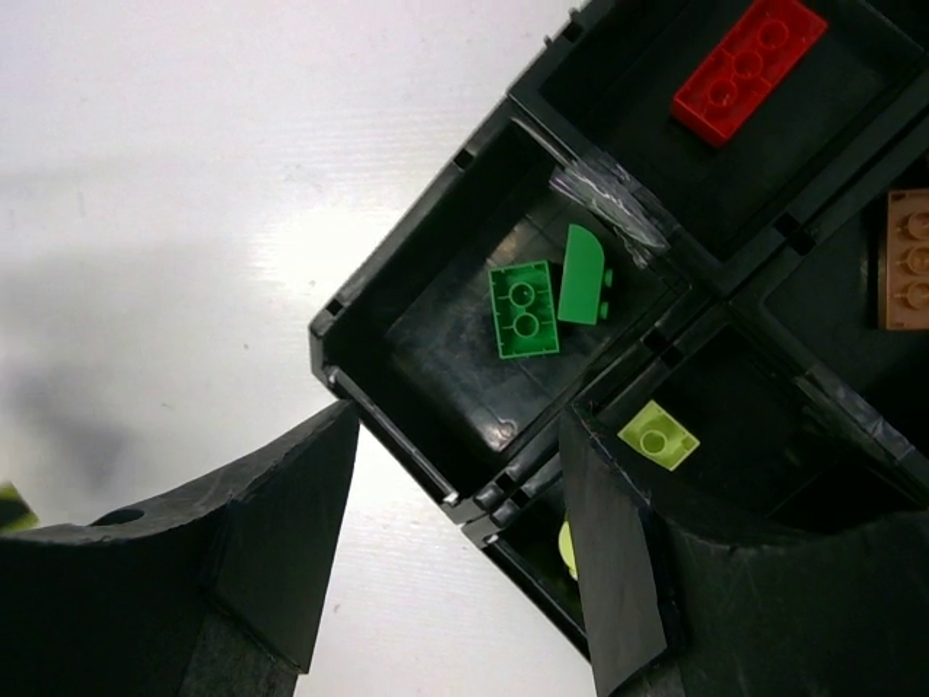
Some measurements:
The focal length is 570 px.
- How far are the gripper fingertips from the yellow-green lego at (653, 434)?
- Approximately 16.7 centimeters
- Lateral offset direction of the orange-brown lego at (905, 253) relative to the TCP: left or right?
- Right
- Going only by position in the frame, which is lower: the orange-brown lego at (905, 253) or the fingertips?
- The fingertips
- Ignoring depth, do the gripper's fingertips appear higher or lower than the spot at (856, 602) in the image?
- Higher
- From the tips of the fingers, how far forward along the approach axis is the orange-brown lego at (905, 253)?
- Approximately 11.8 centimeters
